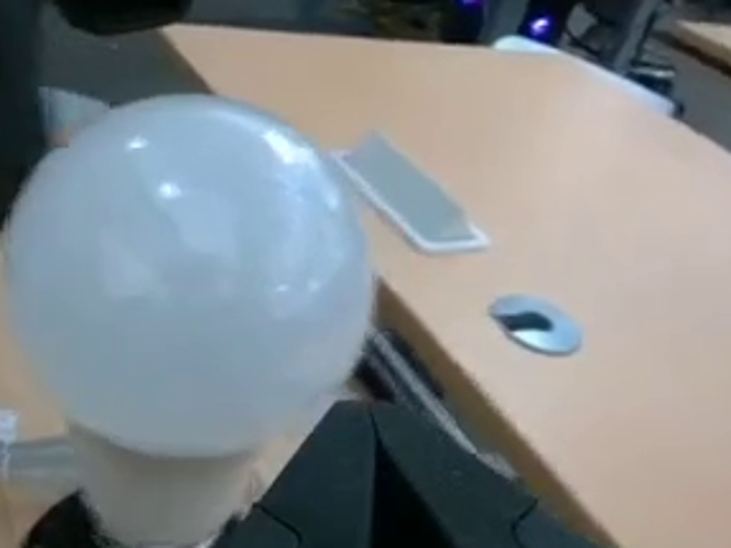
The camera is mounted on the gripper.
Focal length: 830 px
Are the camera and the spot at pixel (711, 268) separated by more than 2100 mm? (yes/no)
No.
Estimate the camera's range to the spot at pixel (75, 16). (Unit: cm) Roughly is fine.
26 cm.
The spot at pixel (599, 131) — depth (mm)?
1106 mm.
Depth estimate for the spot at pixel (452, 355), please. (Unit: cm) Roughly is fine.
60 cm.
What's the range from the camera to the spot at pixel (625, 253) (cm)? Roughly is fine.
81 cm.
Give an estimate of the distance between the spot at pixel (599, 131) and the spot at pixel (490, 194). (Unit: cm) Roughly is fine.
33 cm.
